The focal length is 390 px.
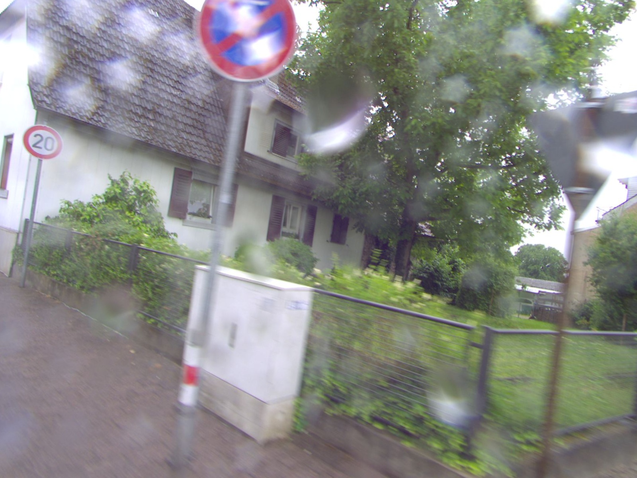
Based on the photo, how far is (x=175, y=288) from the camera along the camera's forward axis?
465 cm

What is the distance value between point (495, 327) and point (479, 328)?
982 millimetres

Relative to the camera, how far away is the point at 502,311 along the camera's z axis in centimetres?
1652

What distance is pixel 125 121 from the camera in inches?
386

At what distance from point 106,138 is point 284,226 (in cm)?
660

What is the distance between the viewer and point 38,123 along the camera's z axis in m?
7.76

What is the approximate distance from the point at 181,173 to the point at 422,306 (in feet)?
28.9

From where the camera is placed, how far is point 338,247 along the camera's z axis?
16040mm

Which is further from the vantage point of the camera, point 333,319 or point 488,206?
point 488,206

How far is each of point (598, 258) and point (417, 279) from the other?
737 centimetres

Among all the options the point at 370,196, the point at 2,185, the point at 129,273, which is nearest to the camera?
the point at 129,273

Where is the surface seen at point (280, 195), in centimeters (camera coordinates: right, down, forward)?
(-129, -140, 1345)

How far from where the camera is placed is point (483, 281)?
54.5ft

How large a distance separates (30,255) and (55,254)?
117cm

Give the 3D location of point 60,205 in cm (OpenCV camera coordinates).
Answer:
(-552, -69, 865)

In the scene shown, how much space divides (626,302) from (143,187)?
1676 cm

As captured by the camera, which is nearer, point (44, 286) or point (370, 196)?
point (44, 286)

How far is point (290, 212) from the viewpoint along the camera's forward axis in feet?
46.3

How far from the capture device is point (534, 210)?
43.8 feet

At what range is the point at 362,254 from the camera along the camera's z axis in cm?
1739

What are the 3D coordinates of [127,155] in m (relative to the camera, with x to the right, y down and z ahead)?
(-4.57, -1.93, 9.66)

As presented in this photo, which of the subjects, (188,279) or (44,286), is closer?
(188,279)

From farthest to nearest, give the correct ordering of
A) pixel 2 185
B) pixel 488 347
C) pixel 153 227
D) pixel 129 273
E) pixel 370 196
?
pixel 370 196, pixel 2 185, pixel 153 227, pixel 488 347, pixel 129 273
